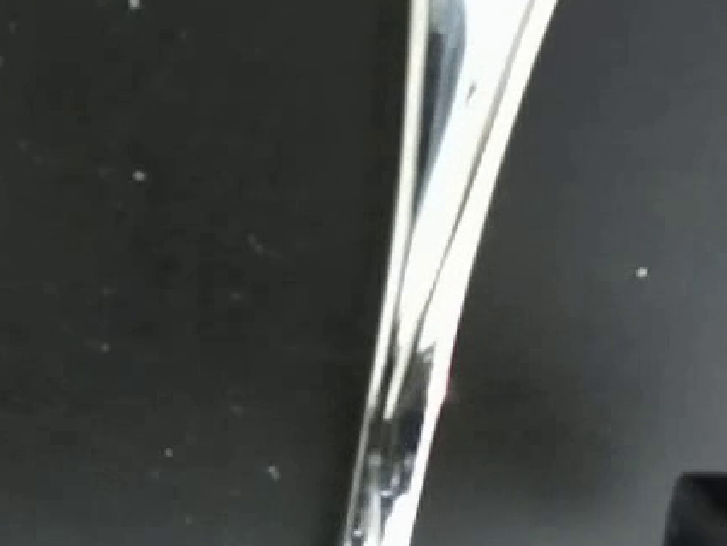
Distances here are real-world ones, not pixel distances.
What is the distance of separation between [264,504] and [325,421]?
15 mm

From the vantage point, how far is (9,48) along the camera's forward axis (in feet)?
0.541

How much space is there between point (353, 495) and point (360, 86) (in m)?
0.057

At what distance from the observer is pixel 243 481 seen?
7.05 inches

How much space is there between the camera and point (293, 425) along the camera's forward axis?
0.587 ft

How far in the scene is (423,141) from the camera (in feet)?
0.578

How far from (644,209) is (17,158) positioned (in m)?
0.085

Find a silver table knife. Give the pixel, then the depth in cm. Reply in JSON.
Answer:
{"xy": [486, 81], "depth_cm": 17.6}

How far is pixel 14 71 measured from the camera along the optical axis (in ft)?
0.543

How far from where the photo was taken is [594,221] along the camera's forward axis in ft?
0.596

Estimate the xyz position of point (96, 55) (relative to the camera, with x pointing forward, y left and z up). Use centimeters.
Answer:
(16.7, 3.5, 2.9)

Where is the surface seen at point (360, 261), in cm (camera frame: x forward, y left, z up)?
(17.7, 0.1, 0.2)

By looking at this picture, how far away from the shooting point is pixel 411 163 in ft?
0.578

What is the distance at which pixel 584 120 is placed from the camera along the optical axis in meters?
0.180
